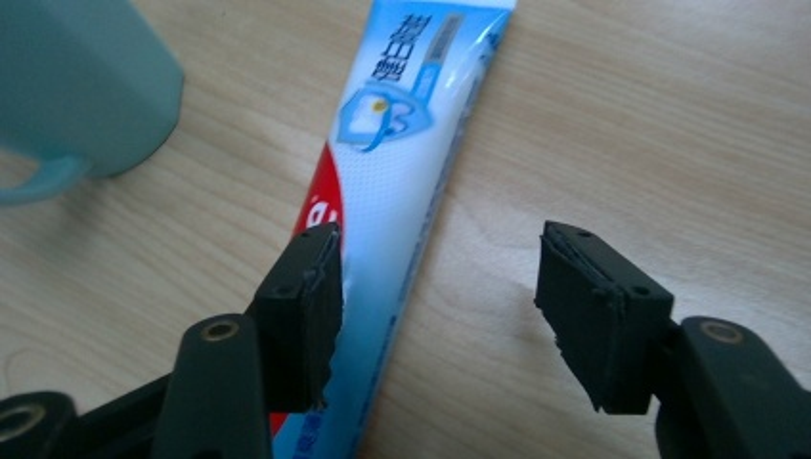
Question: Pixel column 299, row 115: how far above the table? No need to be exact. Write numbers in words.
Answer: zero inches

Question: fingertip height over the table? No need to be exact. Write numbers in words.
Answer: one inch

